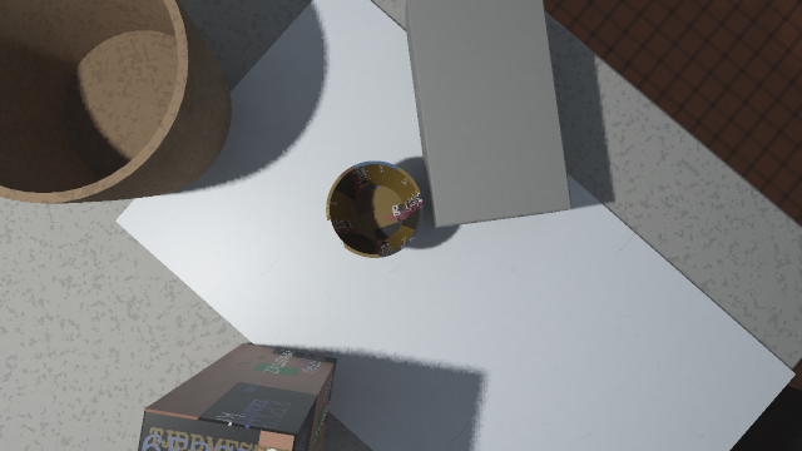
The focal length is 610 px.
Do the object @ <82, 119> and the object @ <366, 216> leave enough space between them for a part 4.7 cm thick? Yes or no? yes
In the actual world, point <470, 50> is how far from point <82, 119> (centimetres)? roughly 23.4 cm
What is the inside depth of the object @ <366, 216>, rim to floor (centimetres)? roughly 4.1 cm
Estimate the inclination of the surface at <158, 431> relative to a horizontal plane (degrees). roughly 0 deg
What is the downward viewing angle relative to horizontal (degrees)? roughly 89 deg
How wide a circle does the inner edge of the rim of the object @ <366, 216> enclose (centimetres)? roughly 4.8 cm
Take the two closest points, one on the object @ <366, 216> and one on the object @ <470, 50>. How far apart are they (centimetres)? roughly 0.5 cm
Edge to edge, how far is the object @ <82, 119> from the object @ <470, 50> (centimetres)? roughly 10.4 cm
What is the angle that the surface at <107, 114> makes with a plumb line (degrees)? roughly 90 deg
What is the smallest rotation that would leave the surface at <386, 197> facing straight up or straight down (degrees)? roughly 1 deg
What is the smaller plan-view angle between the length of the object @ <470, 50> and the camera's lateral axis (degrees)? roughly 83 deg
